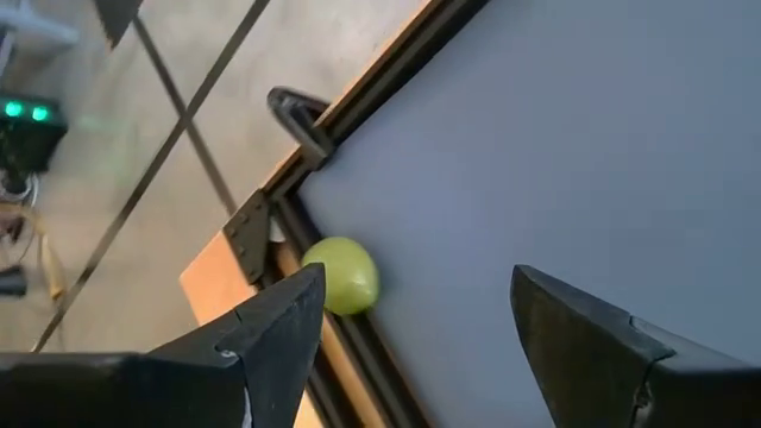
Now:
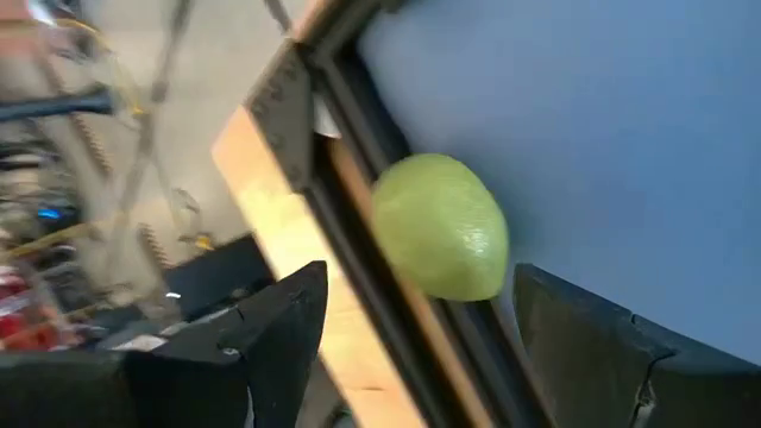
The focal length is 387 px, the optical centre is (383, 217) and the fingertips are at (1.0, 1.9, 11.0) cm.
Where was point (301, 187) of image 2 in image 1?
[257, 277]
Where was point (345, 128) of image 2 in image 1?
[288, 234]
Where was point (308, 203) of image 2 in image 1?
[259, 289]
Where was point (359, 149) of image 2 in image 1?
[296, 244]
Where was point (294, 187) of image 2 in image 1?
[250, 279]
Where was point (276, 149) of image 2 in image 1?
[240, 257]
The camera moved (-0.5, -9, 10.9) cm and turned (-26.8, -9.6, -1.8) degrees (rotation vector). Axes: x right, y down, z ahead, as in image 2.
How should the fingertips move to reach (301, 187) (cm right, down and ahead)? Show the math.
In image 1: (257, 277)
Lens distortion: small
With the camera's turn undone = (257, 277) rotated by (26.8, 9.6, 1.8) degrees = (324, 89)
Shift in y = 89 - 187 = -98 px
Pixels from centre = 89 - 217 = -128 px
Depth = (focal length × move down - pixels from centre × move ahead) / shift = (387 × (-9) - (-128) × 10.9) / (-98) = (-3483 - (-1395.2)) / (-98) = -2087.8 / (-98) = 21.3 cm
Right of the camera = (x - centre x) × depth / focal length = (301 - 383) × 21.3 / 387 = -4.5 cm
Down from the camera = (y - centre y) × depth / focal length = (187 - 217) × 21.3 / 387 = -1.7 cm
From the fingertips = (right, down, depth) - fingertips = (-4.5, -1.7, 21.3) - (1.0, 1.9, 11.0) = (-5.5, -3.6, 10.3) cm
Between the fingers? no
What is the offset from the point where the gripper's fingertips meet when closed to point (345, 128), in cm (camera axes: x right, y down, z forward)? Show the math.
In image 1: (288, 234)
Lens distortion: small
With the camera's turn undone = (288, 234) rotated by (26.8, 9.6, 1.8) degrees = (353, 42)
Shift in y = 42 - 128 = -86 px
Pixels from centre = 42 - 217 = -175 px
Depth = (focal length × move down - pixels from centre × move ahead) / shift = (387 × (-9) - (-175) × 10.9) / (-86) = (-3483 - (-1907.5)) / (-86) = -1575.5 / (-86) = 18.3 cm
Right of the camera = (x - centre x) × depth / focal length = (345 - 383) × 18.3 / 387 = -1.8 cm
Down from the camera = (y - centre y) × depth / focal length = (128 - 217) × 18.3 / 387 = -4.2 cm
From the fingertips = (right, down, depth) - fingertips = (-1.8, -4.2, 18.3) - (1.0, 1.9, 11.0) = (-2.8, -6.1, 7.3) cm
Between the fingers? no
